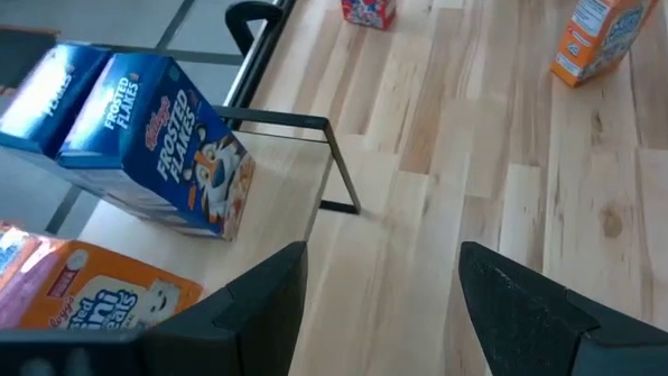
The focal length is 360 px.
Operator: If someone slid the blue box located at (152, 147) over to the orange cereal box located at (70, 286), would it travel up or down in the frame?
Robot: Down
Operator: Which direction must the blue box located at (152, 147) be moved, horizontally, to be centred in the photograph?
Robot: Right
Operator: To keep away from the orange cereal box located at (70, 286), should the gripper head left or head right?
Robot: Right
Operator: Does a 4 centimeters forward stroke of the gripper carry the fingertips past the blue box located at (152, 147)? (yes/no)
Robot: No
